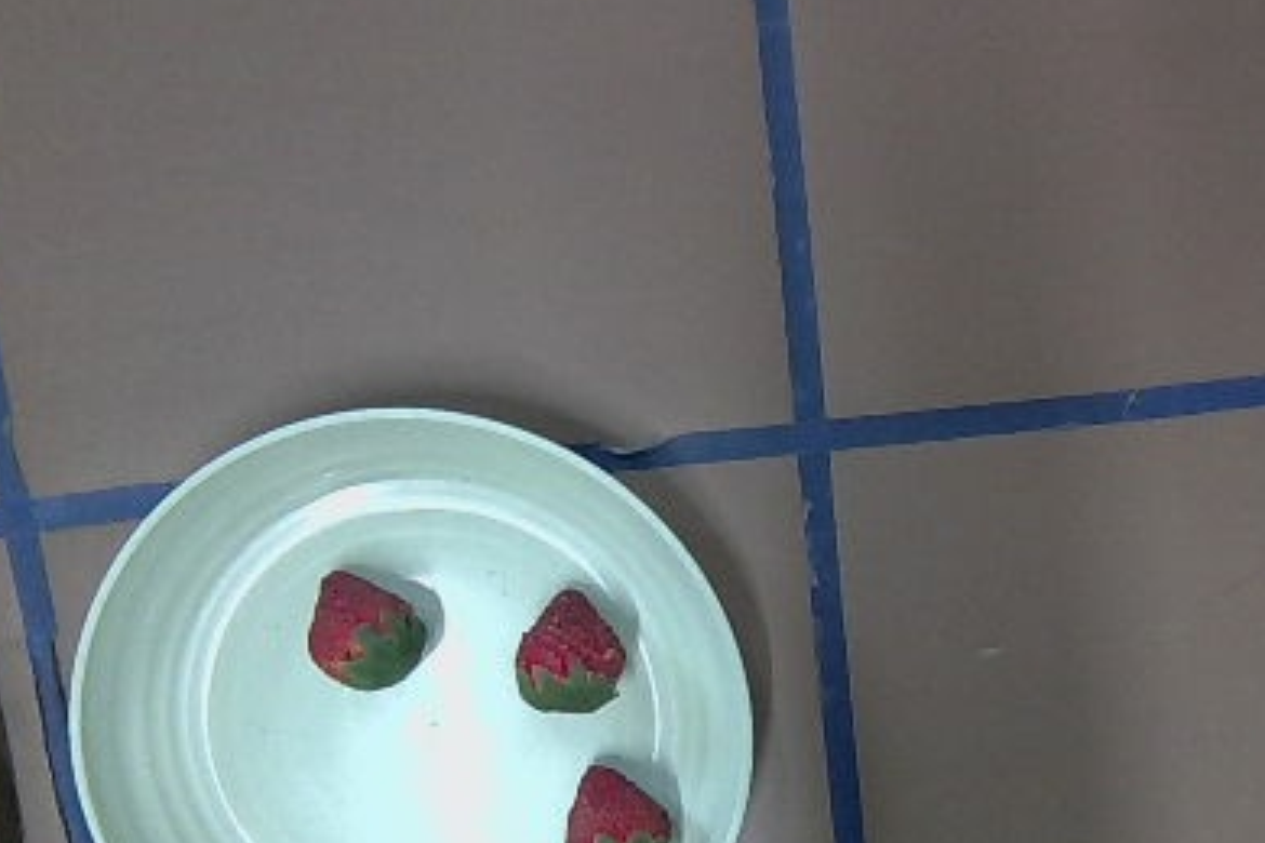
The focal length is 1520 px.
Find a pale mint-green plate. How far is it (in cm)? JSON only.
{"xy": [303, 831], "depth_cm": 47.1}
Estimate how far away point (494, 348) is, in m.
0.452
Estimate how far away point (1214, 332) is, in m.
0.467
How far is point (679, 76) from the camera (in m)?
0.441
